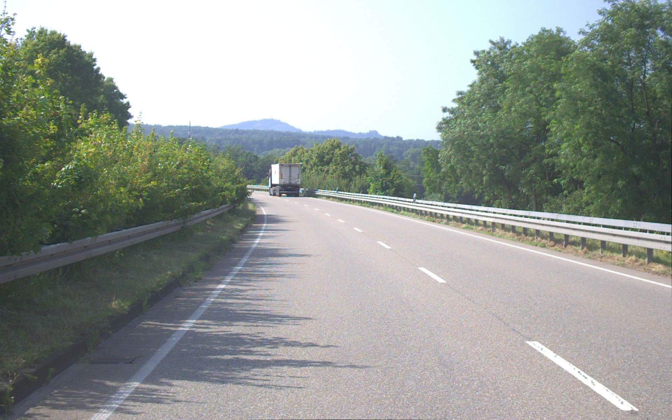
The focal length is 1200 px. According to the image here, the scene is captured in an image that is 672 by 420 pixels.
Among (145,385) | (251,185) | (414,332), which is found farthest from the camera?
(251,185)

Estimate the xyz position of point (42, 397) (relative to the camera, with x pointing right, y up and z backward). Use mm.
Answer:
(-2199, -1432, -9040)

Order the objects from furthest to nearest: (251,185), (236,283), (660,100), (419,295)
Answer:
(660,100)
(251,185)
(236,283)
(419,295)

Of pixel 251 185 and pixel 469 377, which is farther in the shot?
pixel 251 185

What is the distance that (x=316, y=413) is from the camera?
8346 millimetres

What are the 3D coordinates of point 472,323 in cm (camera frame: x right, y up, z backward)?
(166, -139, -1431)

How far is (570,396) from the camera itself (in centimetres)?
921

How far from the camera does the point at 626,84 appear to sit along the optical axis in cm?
7499

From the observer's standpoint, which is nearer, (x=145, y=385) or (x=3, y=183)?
(x=145, y=385)

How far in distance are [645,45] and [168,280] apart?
5991 cm

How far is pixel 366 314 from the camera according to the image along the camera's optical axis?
15.2m

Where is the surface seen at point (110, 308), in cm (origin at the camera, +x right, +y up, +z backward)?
(-248, -113, -1334)

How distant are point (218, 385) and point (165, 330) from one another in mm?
3774

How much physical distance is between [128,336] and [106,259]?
15.5 feet

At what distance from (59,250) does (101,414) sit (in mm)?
5535

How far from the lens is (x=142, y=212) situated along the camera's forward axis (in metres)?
18.6

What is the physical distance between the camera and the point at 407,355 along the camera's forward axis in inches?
453

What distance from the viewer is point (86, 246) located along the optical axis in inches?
596

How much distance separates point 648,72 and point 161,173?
53.8 meters

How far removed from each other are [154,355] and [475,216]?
144ft

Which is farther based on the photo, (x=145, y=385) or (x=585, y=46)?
(x=585, y=46)

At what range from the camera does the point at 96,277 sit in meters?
16.1

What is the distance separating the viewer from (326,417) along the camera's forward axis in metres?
8.26
